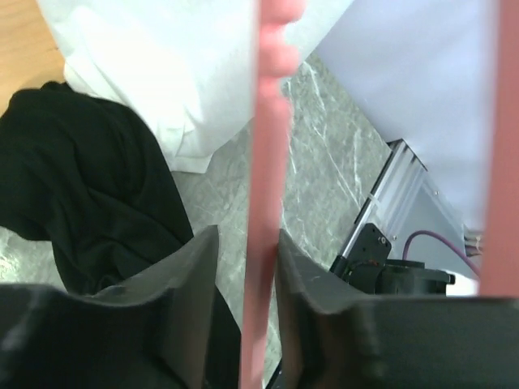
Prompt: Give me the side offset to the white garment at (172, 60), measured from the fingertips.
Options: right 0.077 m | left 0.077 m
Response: left 0.077 m

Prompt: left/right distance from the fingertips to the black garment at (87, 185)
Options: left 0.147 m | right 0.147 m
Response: left 0.147 m

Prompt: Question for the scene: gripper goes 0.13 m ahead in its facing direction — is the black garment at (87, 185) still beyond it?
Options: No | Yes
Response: No

